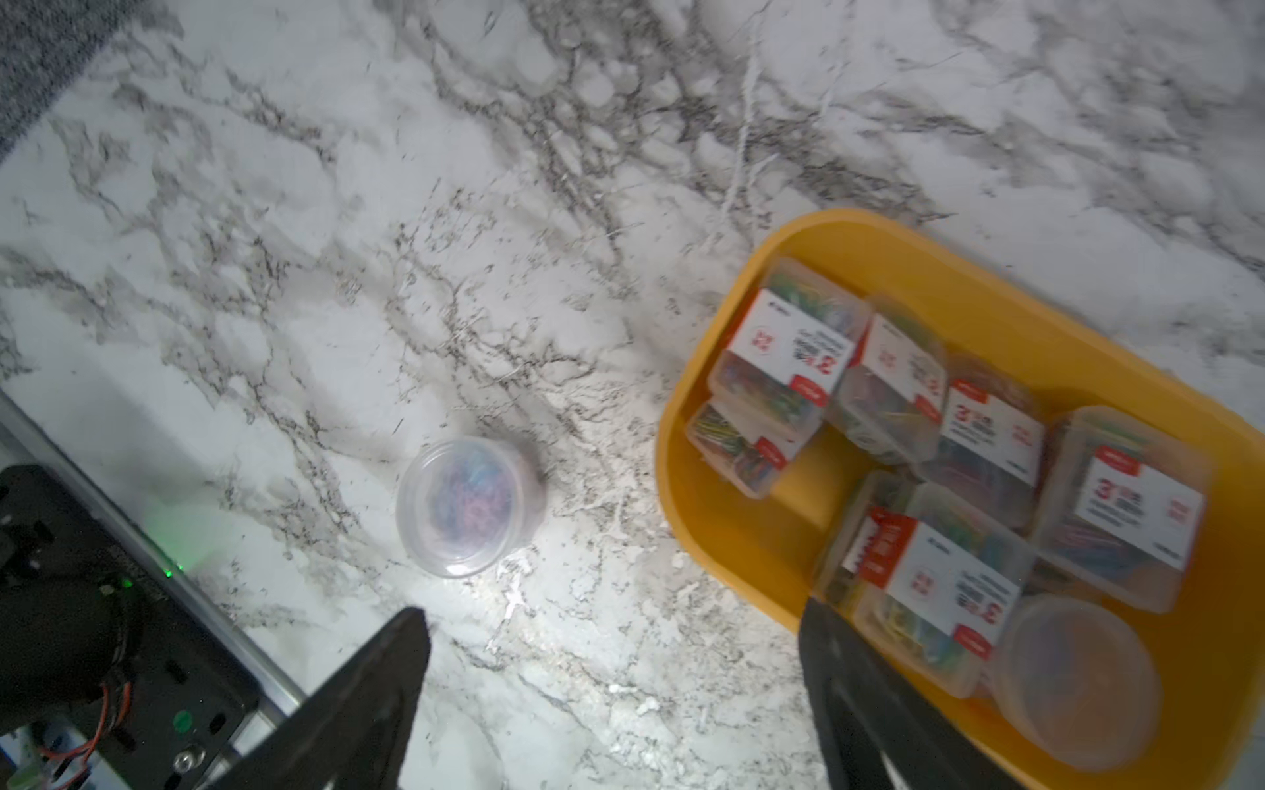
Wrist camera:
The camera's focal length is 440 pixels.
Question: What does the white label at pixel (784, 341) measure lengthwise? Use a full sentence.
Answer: In the real world, the longest dimension of the white label at pixel (784, 341) is about 5 cm.

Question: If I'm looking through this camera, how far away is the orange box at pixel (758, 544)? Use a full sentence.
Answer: The camera sees the orange box at pixel (758, 544) at a depth of 24 cm.

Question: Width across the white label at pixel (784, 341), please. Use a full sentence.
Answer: The white label at pixel (784, 341) measures 3 cm across.

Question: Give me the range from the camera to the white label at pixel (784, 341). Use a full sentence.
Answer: The white label at pixel (784, 341) has a depth from the camera of 20 cm.

